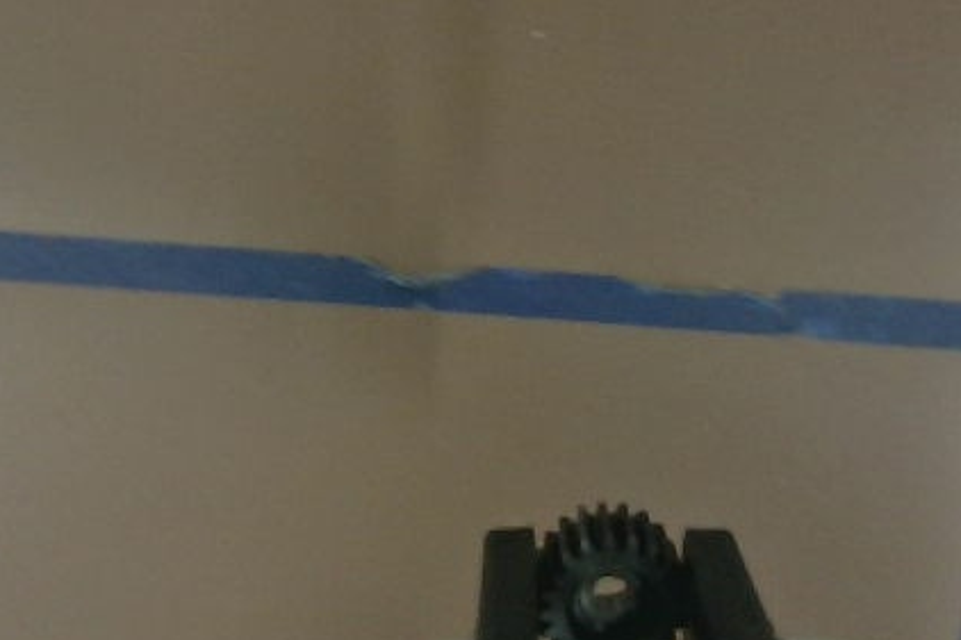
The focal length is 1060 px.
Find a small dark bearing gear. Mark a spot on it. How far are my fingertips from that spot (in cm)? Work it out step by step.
Where the fingertips would meet: at (608, 597), depth ≈ 16.0 cm
Small dark bearing gear: at (609, 586), depth ≈ 14.8 cm
Forward = object depth − fingertip depth = 14.8 − 16.0 = -1.2 cm
Right of the fingertips ≈ -0.1 cm
Down from the fingertips ≈ -0.6 cm
Straight-line distance = √(forward² + right² + down²) = √((-1.2)² + (-0.1)² + (-0.6)²) = 1.3 cm
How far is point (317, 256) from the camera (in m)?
0.211
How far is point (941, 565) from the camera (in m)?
0.225
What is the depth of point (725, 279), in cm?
21.3
